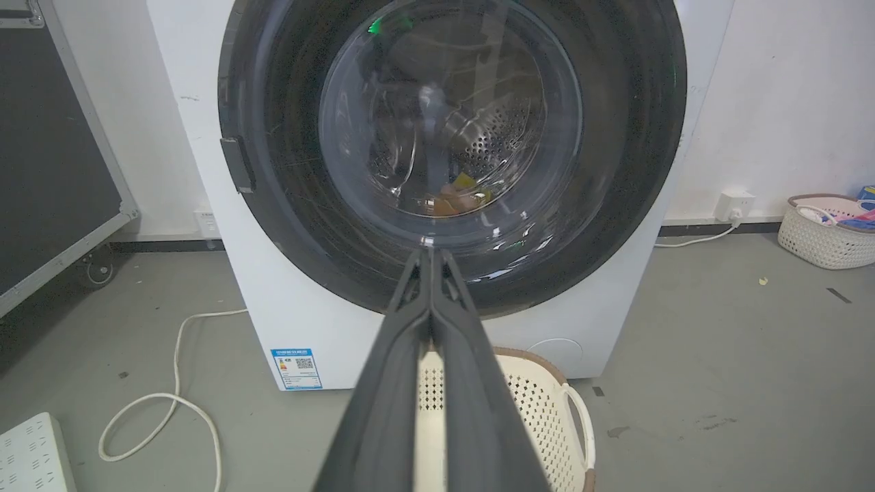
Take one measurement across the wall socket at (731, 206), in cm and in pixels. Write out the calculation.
Real span ≈ 10.7 cm
Endpoints: (716, 206), (751, 206)
Span in the image = 751 − 716 = 35 px
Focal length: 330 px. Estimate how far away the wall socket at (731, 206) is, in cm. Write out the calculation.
Distance from the camera = focal length × real span ÷ span in the image = 330 × 10.7 ÷ 35 = 100.9 cm
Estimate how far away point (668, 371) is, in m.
0.673
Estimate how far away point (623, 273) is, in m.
0.499
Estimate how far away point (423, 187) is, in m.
0.459
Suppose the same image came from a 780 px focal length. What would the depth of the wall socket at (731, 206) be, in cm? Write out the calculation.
Distance from the camera = focal length × real span ÷ span in the image = 780 × 10.7 ÷ 35 = 238.5 cm
